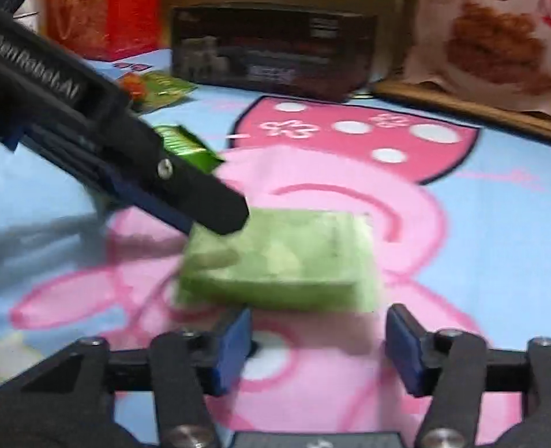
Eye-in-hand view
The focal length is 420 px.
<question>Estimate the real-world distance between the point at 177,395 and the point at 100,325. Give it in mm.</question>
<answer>115</answer>
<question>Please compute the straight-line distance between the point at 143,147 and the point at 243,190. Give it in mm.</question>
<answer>131</answer>
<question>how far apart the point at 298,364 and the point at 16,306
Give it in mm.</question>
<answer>135</answer>
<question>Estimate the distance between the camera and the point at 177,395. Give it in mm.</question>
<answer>70</answer>
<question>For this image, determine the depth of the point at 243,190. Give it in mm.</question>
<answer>248</answer>
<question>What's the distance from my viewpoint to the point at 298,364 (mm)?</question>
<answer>154</answer>
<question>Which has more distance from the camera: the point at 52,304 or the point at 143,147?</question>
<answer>point at 52,304</answer>
